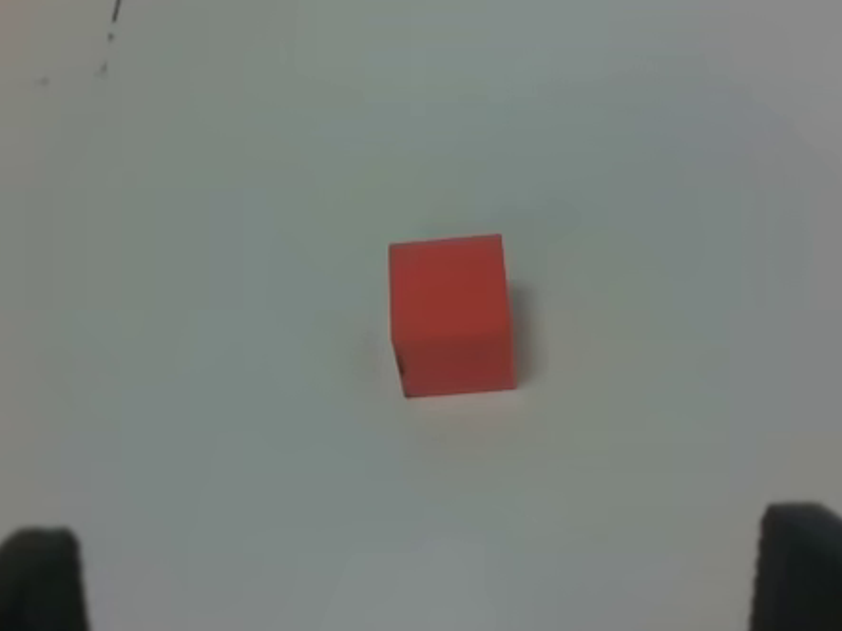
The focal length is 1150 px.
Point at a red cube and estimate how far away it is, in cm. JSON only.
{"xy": [451, 322], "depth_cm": 36.6}
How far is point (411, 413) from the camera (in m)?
0.391
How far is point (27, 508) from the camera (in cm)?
38.6
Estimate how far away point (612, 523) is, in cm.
35.9
